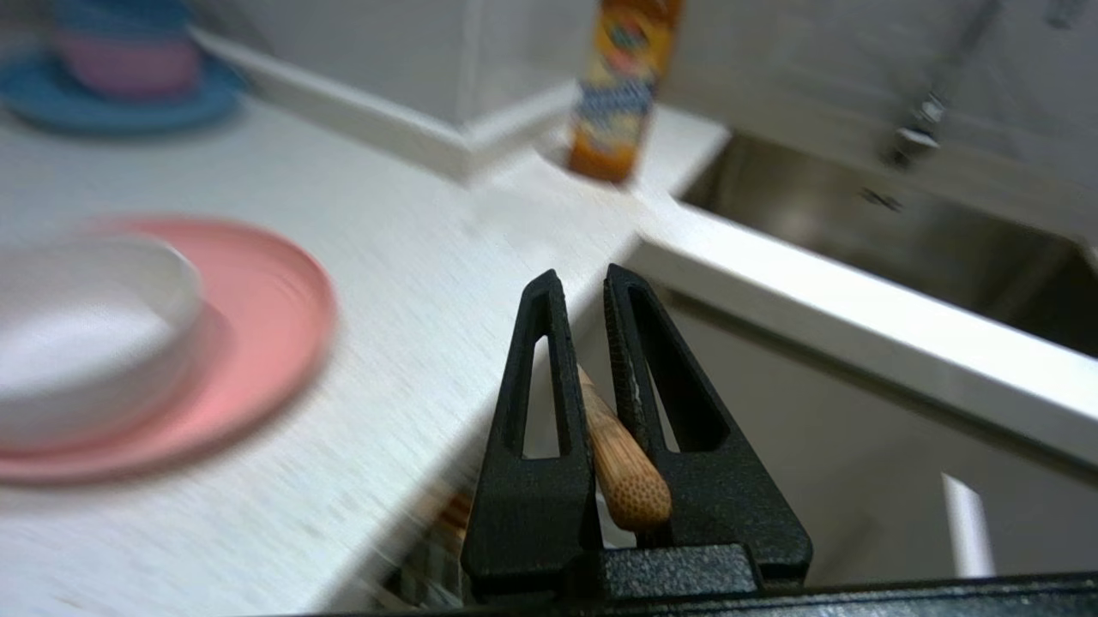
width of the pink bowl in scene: 0.048m
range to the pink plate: 0.320m
